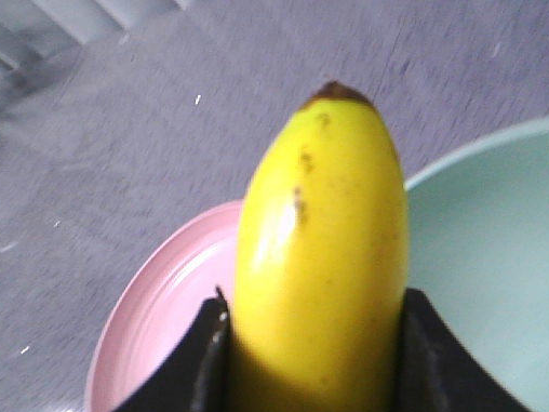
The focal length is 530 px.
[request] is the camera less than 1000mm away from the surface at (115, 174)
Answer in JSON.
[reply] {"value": true}
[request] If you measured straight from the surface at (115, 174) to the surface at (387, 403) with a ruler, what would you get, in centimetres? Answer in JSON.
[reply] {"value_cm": 59.1}
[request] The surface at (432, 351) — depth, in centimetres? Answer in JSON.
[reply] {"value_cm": 8.3}
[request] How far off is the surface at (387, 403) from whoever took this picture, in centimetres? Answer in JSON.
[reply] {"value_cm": 7.4}
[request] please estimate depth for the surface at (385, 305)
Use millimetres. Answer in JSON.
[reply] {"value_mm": 91}
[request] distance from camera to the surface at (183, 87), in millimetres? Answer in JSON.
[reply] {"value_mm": 648}
